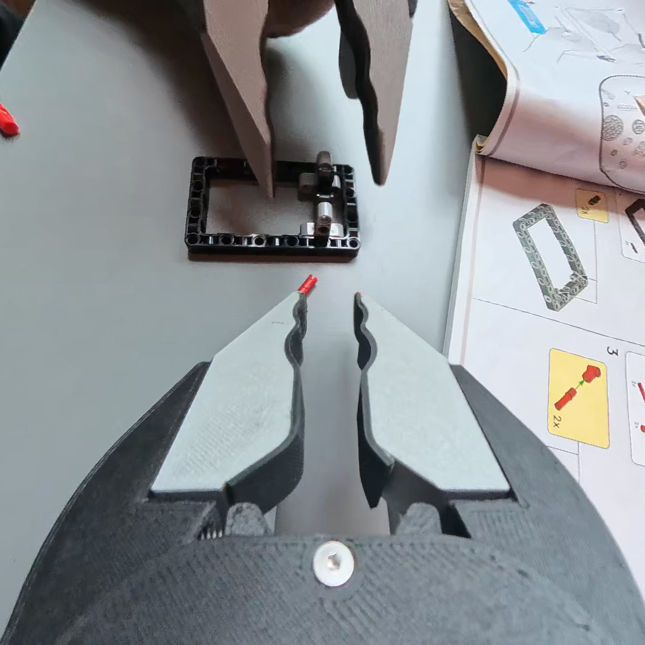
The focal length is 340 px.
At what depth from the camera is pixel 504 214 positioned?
0.644 ft

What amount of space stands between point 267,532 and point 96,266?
161 millimetres

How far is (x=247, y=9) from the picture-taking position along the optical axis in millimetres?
133

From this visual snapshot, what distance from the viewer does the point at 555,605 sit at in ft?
0.144

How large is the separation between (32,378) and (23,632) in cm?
13.2

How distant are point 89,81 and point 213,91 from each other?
7.1cm

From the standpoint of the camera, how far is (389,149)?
16.3 cm

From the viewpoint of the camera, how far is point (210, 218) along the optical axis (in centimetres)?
18.3

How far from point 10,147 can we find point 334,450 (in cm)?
22.9

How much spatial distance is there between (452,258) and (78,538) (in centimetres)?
18.8

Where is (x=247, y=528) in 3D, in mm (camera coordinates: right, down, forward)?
(-12, 35, 57)

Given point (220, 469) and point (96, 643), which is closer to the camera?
point (96, 643)

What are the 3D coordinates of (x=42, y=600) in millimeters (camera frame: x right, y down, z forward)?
(-40, 40, 49)

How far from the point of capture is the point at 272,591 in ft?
0.152

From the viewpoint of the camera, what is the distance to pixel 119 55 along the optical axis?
0.219m

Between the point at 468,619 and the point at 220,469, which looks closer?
the point at 468,619

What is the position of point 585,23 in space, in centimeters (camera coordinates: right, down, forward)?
(19.9, -22.4, 25.5)

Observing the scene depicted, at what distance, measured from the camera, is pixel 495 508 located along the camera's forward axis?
5.9 cm

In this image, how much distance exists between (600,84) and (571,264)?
10.1 centimetres

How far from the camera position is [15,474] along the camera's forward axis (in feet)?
0.442
